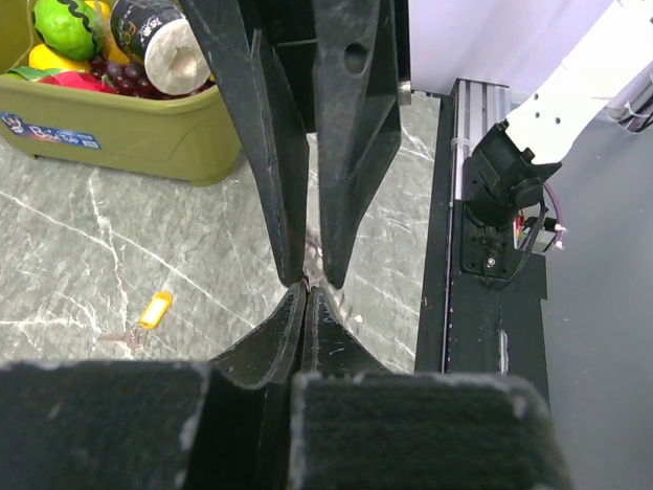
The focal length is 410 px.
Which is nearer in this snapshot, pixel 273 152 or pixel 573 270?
pixel 273 152

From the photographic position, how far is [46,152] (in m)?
0.557

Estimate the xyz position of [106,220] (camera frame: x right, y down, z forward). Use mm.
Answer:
(-295, -33, 546)

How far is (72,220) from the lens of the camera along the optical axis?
21.36 inches

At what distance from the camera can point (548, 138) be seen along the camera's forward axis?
0.417 metres

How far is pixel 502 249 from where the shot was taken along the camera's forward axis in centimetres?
54.1

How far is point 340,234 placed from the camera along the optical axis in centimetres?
14.0

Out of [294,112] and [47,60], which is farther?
[47,60]

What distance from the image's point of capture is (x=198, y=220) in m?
0.554

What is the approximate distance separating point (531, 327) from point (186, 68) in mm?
555

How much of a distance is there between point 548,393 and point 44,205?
0.680 metres

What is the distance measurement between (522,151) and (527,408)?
469 mm

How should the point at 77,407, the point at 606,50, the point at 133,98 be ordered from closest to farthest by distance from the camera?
the point at 77,407, the point at 606,50, the point at 133,98

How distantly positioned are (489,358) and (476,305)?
0.067m

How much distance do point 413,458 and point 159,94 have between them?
62.3 cm

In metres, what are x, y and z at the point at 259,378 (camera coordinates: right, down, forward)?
(-0.012, 0.023, 0.070)

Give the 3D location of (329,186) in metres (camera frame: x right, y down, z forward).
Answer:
(0.001, -0.019, 0.136)

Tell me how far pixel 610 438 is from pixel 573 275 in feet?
0.645

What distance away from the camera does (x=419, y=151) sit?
64.2cm

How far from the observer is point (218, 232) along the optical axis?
54.6cm

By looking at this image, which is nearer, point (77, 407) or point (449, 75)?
point (77, 407)

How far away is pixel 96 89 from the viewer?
523mm

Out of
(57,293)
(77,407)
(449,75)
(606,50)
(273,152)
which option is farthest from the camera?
(449,75)
